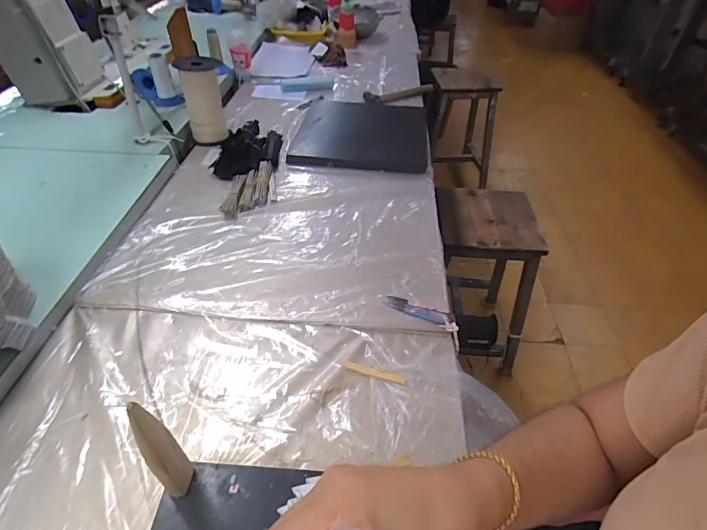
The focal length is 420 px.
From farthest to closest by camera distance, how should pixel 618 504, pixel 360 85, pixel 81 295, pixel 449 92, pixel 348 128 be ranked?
pixel 449 92
pixel 360 85
pixel 348 128
pixel 81 295
pixel 618 504

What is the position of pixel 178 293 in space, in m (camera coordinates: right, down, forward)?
(-0.248, 0.040, 0.592)

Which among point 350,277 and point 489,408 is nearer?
point 489,408

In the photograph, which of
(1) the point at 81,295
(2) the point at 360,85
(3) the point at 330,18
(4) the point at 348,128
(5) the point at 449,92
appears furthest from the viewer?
(5) the point at 449,92

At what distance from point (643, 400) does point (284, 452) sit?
1.097 ft

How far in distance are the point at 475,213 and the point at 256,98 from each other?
2.165ft

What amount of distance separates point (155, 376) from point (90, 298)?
0.574 ft

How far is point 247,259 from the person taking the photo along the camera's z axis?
26.21 inches

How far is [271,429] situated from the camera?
462 millimetres

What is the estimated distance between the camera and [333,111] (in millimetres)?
1036

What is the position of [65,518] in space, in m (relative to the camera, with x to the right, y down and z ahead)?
(-0.272, 0.240, 0.395)

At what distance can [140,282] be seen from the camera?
610mm

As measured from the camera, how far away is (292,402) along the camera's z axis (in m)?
0.49

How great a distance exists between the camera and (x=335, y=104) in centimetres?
107.1

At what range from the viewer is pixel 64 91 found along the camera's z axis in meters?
0.94

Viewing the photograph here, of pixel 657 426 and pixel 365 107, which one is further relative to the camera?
pixel 365 107

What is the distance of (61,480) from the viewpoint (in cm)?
41.9

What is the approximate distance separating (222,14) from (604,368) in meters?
1.84

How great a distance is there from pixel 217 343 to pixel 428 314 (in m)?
0.28

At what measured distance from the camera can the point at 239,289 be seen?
24.02 inches

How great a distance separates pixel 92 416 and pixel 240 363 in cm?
16.5

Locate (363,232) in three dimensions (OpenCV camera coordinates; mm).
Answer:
(18, -57, 722)

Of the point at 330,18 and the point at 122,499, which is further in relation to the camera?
the point at 330,18
